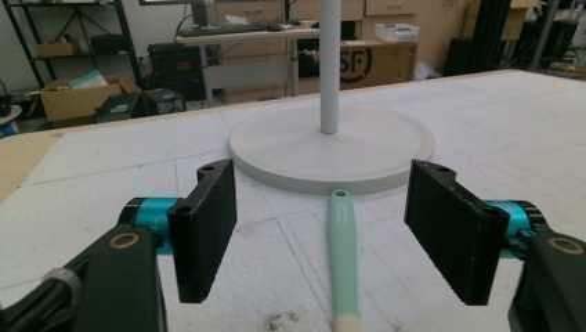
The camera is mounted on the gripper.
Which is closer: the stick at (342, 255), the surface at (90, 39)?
The stick at (342, 255).

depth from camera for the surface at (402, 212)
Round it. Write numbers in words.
Twenty-one centimetres.

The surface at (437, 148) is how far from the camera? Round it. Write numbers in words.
Thirty centimetres.

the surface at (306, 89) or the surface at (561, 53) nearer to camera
The surface at (306, 89).

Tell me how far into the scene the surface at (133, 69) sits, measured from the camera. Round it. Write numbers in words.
Two hundred fifty-nine centimetres.

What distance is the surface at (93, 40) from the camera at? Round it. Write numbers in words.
Two hundred forty-six centimetres.

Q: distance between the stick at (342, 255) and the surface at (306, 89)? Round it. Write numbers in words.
Two hundred sixty-one centimetres.

